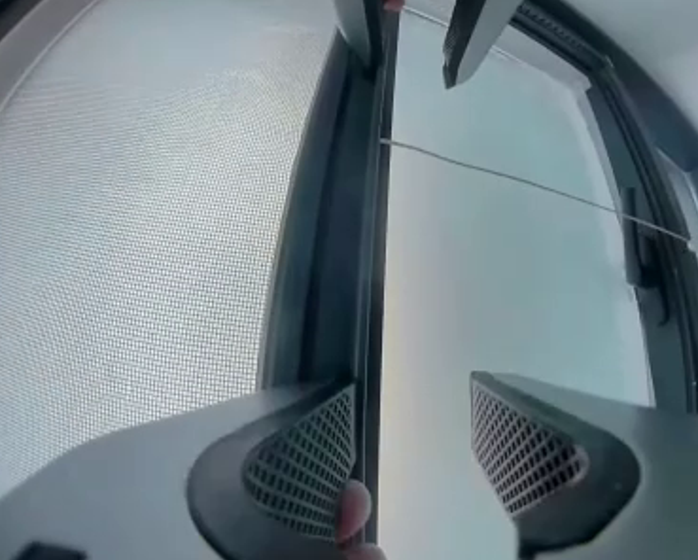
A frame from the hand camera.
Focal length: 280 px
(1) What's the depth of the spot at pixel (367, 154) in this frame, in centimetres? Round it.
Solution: 14 centimetres.
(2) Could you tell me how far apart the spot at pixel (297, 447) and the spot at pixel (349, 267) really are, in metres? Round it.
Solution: 0.07 metres.
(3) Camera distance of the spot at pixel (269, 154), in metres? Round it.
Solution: 0.21 metres.
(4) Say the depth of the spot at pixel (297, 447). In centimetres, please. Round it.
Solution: 8 centimetres.
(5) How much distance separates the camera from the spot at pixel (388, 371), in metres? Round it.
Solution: 0.19 metres.
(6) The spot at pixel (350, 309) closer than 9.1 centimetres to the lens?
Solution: Nope.
